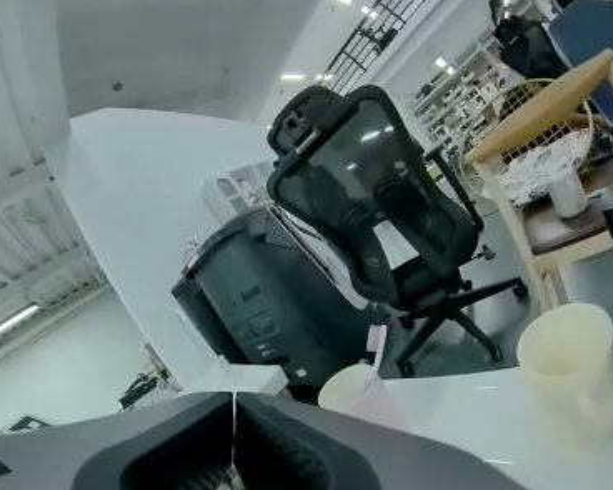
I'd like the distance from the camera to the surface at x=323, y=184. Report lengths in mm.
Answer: 900
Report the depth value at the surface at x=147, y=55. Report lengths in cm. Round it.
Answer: 380
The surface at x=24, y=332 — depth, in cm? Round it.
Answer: 224
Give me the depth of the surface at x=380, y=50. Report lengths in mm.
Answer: 4864
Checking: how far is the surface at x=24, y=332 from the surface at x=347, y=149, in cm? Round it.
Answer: 505
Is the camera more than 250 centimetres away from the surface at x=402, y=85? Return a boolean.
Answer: true
